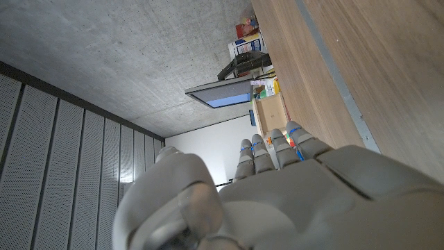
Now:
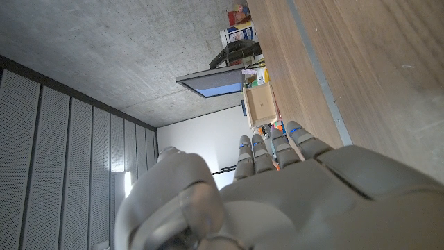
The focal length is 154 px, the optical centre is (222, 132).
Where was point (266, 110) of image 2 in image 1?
[277, 122]
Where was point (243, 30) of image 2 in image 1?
[252, 42]
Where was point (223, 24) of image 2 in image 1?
[231, 37]
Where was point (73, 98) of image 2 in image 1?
[87, 110]
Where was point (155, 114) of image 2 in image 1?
[164, 125]
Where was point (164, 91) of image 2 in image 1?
[172, 102]
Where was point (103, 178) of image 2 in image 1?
[112, 187]
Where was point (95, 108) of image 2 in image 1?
[107, 120]
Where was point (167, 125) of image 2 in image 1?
[175, 135]
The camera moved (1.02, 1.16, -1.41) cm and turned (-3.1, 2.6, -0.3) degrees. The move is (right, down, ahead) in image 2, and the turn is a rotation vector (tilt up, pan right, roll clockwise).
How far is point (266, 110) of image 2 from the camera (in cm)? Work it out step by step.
In image 1: (277, 122)
Lens distortion: small
Corrected for the turn = (277, 122) rotated by (3.1, -2.6, 0.3) degrees = (270, 114)
Shift in x = 270 - 266 = 4 px, too small to triangulate
Estimated depth: about 59.9 cm
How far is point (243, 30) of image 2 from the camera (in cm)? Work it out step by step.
In image 1: (252, 42)
Lens distortion: small, but non-square pixels can throw off triangulation
Estimated depth: about 93.9 cm
